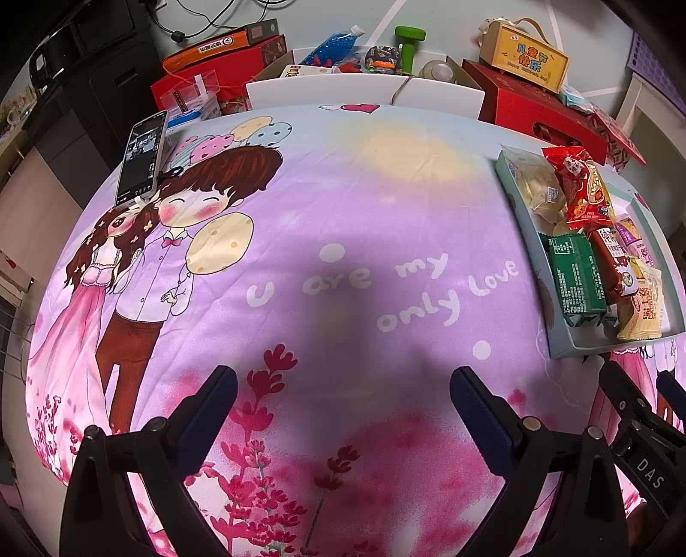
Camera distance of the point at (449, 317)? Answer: 17.5 cm
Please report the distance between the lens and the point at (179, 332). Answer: 17.8 cm
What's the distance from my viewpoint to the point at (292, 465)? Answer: 13.6 cm
